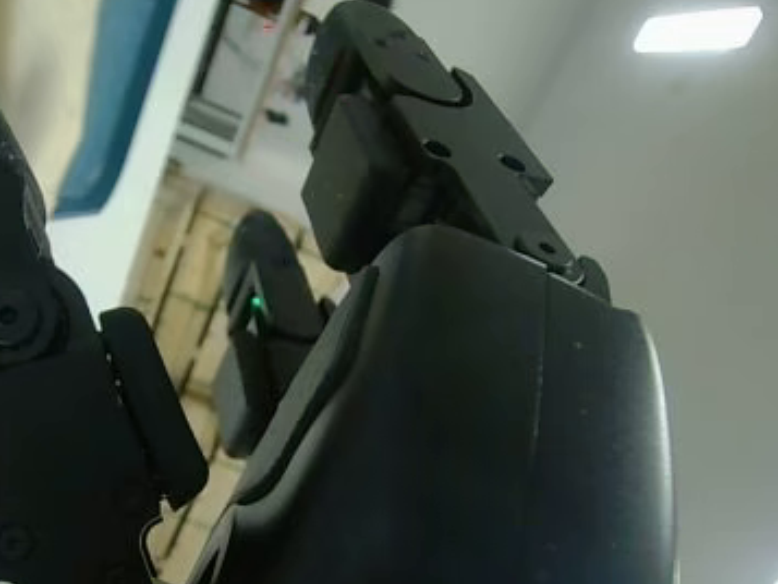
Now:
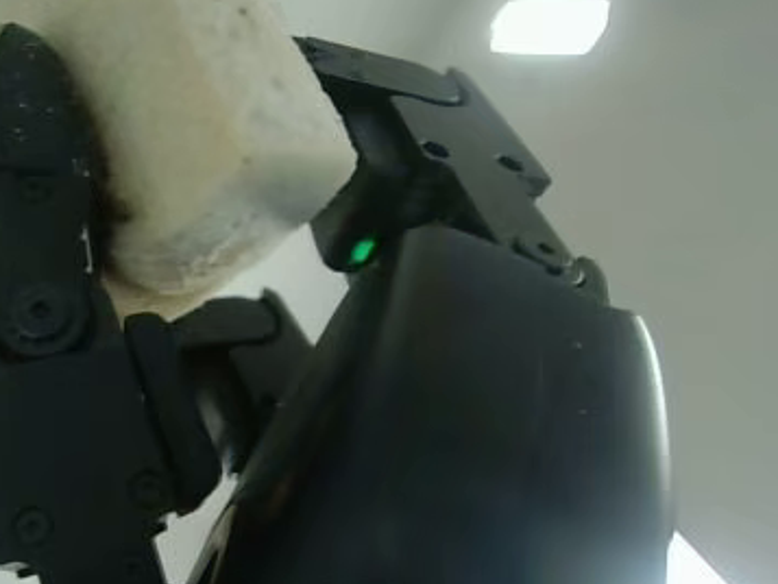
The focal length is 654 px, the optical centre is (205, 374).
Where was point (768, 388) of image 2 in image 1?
out of view
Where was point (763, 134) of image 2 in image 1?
out of view
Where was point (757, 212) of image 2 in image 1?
out of view
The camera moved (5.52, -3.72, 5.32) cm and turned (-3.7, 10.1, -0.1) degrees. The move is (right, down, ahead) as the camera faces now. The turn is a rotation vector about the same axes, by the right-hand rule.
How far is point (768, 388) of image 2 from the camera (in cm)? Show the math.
Same point in image 1: out of view, so can't triangulate
Estimated depth ≈ 206.7 cm
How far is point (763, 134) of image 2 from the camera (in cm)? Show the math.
Same point in image 1: out of view, so can't triangulate
Estimated depth ≈ 224.8 cm
